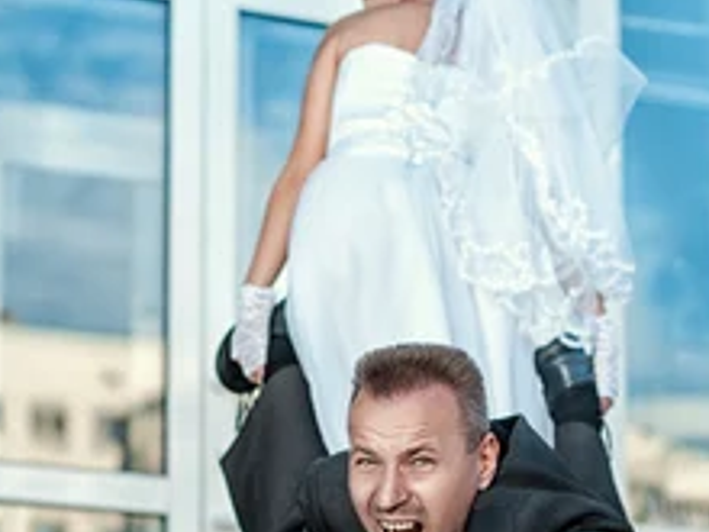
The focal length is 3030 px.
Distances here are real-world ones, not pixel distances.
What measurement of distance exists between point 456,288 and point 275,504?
0.83 m

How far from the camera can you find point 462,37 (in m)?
7.17

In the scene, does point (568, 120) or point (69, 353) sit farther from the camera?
point (69, 353)

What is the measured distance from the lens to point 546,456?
4.91 metres

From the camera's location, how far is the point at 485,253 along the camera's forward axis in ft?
22.9

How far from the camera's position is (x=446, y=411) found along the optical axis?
4696 millimetres

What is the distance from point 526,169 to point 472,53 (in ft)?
1.01

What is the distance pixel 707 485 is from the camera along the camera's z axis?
31.9 ft

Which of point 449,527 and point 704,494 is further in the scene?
point 704,494

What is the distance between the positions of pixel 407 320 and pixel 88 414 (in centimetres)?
213

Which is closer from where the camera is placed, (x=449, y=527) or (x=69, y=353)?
(x=449, y=527)

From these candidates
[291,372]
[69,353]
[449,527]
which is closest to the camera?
[449,527]

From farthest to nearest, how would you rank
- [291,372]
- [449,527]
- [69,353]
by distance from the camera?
[69,353] → [291,372] → [449,527]

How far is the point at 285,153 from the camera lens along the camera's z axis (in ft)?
30.4

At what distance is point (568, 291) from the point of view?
705cm

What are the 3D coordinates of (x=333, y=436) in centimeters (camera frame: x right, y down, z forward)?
(-5, 38, 675)

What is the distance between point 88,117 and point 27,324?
0.66 m

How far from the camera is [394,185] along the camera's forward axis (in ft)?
23.1

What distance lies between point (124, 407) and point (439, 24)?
83.6 inches

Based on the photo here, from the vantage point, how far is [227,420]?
8.97 m

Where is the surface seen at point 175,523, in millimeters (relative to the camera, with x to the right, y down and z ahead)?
(-518, 746, 8773)

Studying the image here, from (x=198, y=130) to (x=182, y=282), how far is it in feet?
1.55

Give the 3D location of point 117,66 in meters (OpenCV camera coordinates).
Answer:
(-0.71, -0.59, 9.09)
